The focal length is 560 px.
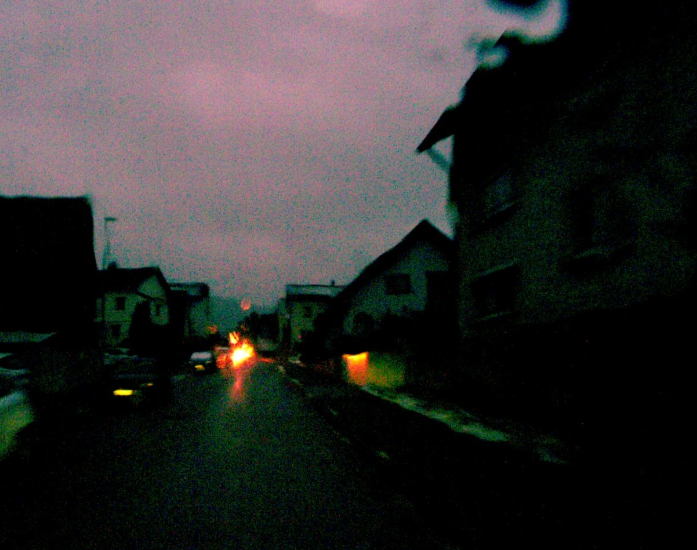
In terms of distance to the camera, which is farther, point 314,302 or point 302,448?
point 314,302

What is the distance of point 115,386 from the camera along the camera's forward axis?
14737 mm

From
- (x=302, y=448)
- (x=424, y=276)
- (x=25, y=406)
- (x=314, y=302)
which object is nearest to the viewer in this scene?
(x=25, y=406)

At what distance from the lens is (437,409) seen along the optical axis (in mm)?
12104

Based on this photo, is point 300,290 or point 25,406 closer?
point 25,406

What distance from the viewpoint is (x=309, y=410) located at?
550 inches

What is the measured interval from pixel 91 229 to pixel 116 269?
94.5 ft

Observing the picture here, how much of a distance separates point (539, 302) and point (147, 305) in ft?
114

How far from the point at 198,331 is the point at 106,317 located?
28149mm

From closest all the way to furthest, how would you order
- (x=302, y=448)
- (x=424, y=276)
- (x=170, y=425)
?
(x=302, y=448), (x=170, y=425), (x=424, y=276)

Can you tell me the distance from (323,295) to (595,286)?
5936 cm

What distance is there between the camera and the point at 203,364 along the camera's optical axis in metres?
37.7

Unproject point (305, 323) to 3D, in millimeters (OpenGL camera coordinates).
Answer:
(-5291, -5839, -68584)

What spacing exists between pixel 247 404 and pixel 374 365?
6604mm

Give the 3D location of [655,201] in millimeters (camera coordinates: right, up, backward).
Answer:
(4443, 1013, -9327)

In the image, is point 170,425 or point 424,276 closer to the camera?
point 170,425

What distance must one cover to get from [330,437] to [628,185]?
6217 mm

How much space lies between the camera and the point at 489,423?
389 inches

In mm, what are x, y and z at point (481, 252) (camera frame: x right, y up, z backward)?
(3276, 501, -15125)

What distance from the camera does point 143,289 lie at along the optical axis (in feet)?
159

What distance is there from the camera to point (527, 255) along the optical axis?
12852mm

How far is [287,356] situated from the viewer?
226 feet

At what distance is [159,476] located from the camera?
6.40 meters
